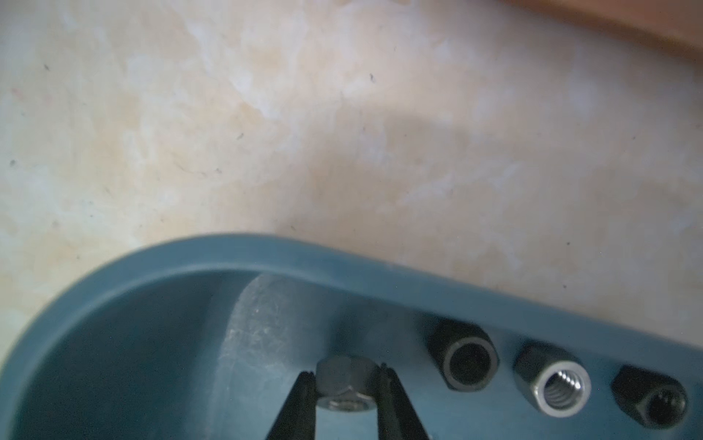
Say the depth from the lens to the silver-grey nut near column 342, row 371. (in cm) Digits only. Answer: 9.0
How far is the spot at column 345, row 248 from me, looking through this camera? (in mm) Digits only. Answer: 107
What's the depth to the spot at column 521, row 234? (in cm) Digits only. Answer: 10.7
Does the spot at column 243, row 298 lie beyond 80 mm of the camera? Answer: Yes
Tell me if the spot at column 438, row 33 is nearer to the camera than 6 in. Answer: Yes
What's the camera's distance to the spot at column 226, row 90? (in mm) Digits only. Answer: 97
